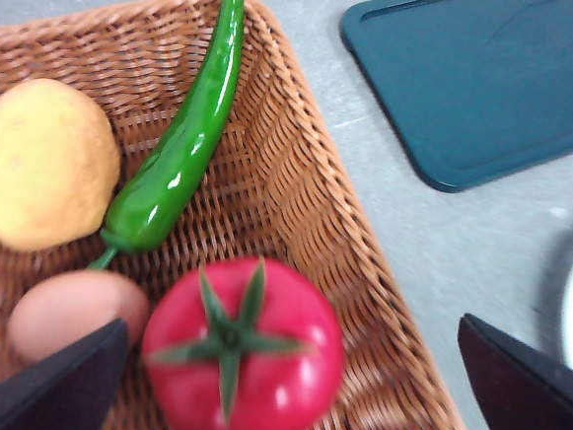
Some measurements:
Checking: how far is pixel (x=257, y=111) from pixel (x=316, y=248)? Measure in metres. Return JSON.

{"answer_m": 0.09}

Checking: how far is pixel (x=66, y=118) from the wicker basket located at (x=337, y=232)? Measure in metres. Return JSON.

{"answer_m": 0.14}

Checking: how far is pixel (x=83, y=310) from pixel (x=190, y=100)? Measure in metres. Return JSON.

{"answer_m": 0.13}

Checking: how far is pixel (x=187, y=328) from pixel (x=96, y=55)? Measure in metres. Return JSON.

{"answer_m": 0.18}

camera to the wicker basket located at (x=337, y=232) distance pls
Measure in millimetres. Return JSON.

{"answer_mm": 214}

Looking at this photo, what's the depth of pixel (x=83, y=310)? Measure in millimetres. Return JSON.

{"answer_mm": 198}

